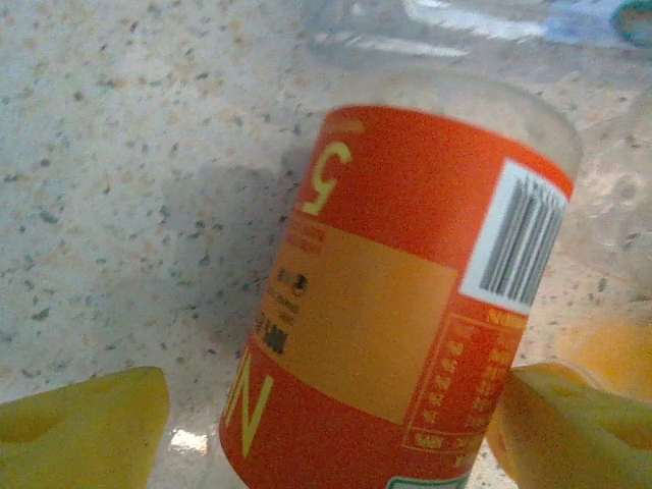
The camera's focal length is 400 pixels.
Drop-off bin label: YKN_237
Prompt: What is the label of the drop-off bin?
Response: The drop-off bin label is YKN_237.

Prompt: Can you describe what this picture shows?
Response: A bottle with a wraparound printed label lies on a pale speckled surface between two gripper fingers, with clear plastic items near the top and right.

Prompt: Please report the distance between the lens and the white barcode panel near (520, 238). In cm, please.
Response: 7.5cm.

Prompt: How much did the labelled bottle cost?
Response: I can't tell the bottle's price from this photo.

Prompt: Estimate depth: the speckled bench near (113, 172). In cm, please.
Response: 10.5cm.

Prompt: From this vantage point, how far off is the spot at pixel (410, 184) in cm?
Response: 7.2cm.

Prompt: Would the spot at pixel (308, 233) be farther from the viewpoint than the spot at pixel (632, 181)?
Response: No.

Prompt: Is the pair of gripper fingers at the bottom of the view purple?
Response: No, the gripper fingers are yellow.

